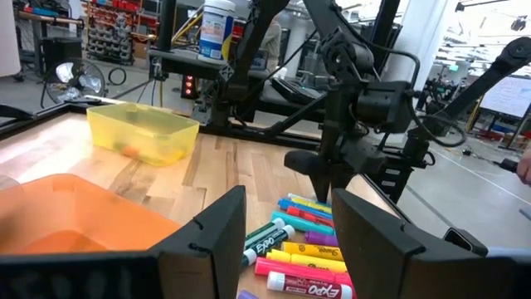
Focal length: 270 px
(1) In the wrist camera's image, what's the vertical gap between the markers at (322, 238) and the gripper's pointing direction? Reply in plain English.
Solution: Target offset 18.4 cm down.
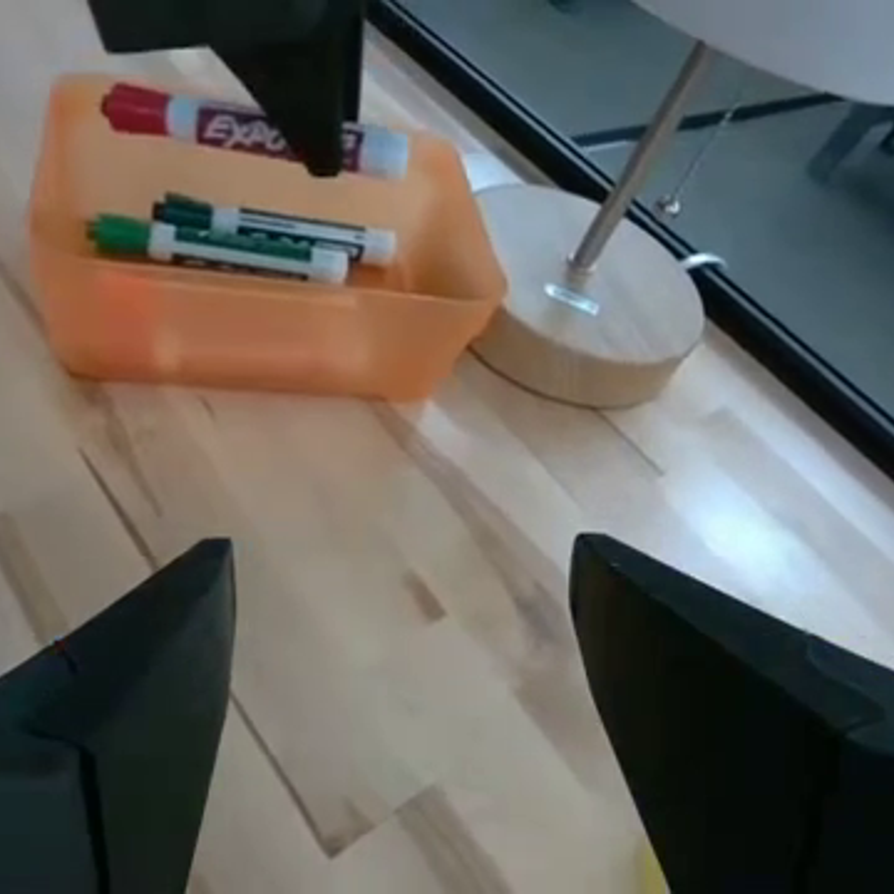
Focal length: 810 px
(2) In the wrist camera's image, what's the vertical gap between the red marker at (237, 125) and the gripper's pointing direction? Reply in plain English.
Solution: Target offset 6.1 cm up.
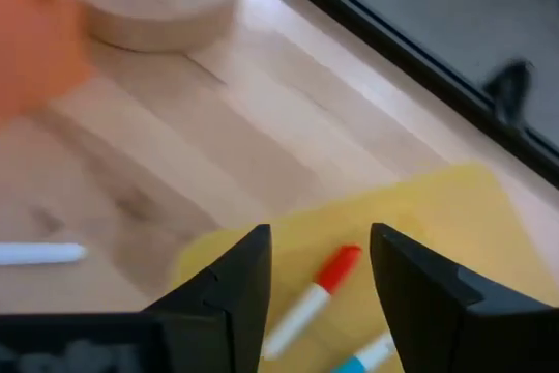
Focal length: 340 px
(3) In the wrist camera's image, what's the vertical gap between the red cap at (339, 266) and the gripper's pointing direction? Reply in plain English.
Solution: Target offset 6.8 cm down.
